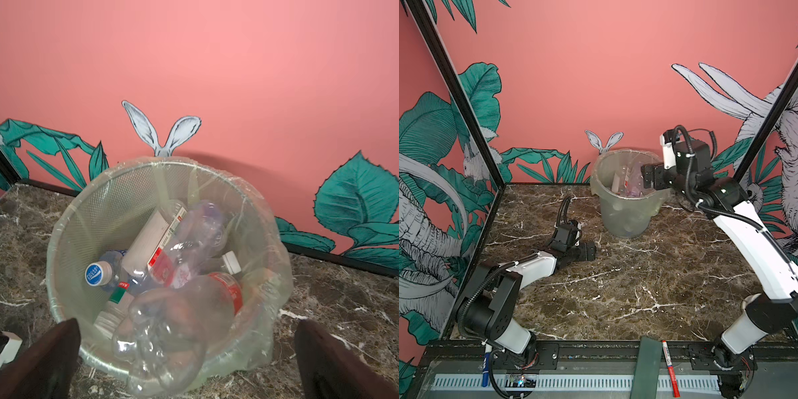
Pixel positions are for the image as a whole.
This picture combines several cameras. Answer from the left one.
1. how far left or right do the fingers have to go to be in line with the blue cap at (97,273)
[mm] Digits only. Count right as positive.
-119
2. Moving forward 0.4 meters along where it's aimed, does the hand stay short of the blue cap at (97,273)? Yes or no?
No.
